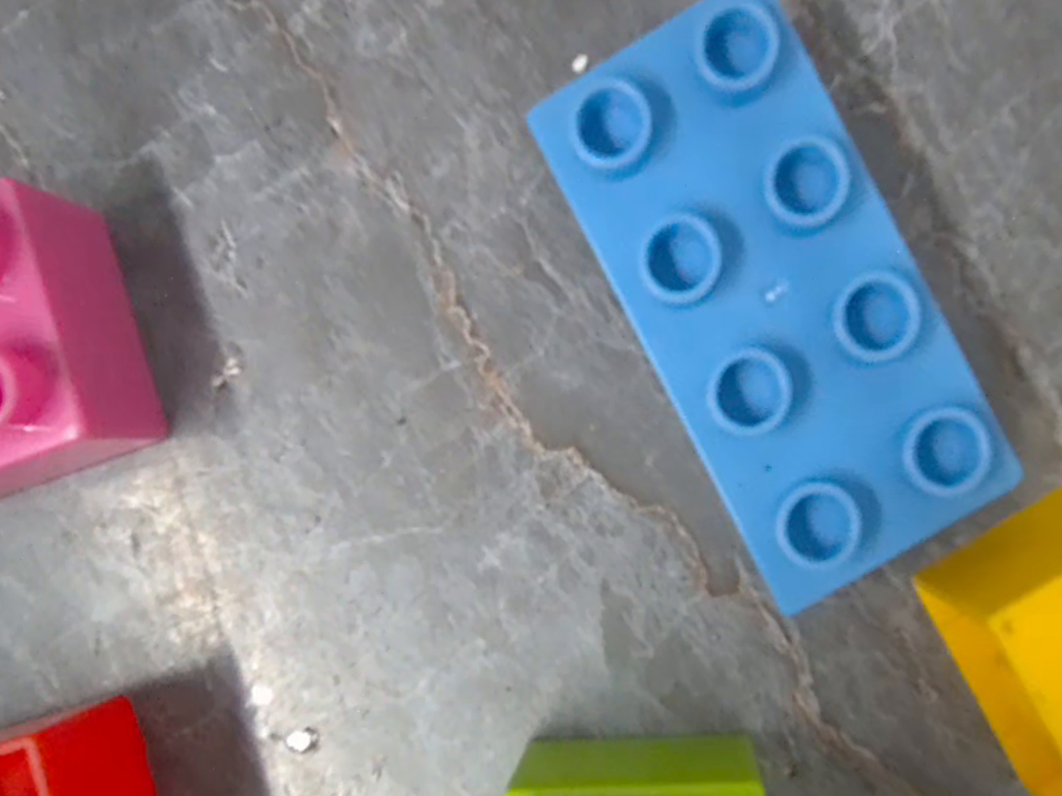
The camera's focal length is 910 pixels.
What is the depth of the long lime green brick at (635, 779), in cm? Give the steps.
Actual size ≈ 3.1 cm
Edges: (512, 778), (761, 781)
Size in pixels = sqrt((761 - 512)^2 + (781 - 778)^2) = 249 px
Distance = focal length * actual size / size in pixels = 910 * 3.1 / 249 = 11.3 cm
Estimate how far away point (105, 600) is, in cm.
13.2
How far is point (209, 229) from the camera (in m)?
0.129
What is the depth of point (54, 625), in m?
0.132
